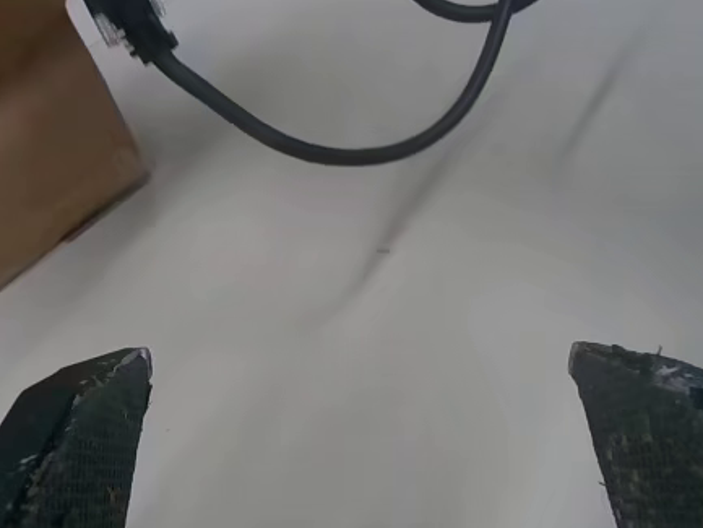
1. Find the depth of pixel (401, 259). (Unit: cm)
29.4 cm from the camera.
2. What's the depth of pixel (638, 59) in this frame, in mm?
Roughly 413 mm.
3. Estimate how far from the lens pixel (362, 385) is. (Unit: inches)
Around 9.8 in.
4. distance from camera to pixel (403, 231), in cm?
About 30.5 cm.
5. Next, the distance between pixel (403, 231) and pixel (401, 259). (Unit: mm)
Around 17 mm, point to point.
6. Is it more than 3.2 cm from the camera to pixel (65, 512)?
yes
